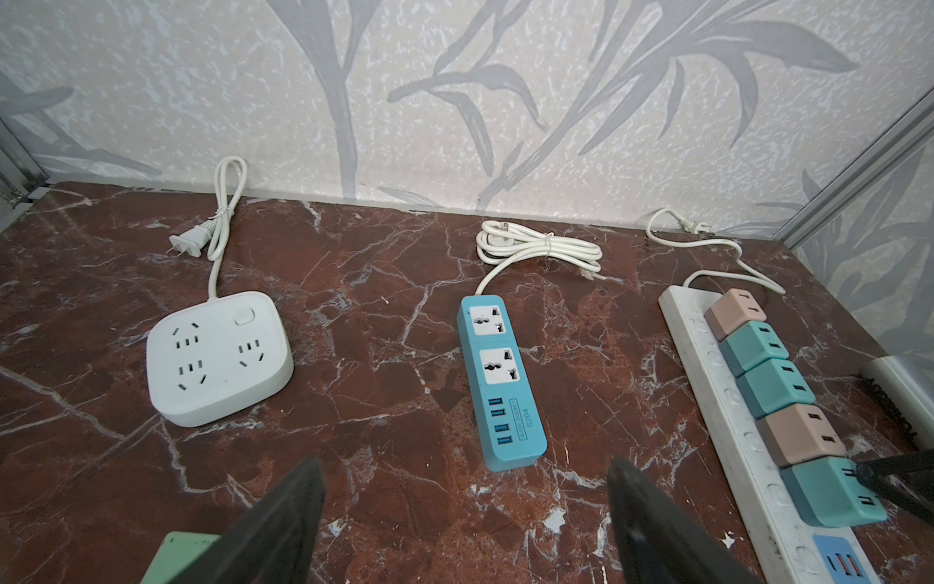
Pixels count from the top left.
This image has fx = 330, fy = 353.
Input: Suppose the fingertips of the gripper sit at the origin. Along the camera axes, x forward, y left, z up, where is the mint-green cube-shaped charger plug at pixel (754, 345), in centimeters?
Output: (24.4, -29.9, -0.3)
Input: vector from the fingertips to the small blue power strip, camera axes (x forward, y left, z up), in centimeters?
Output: (18.2, -4.1, -6.8)
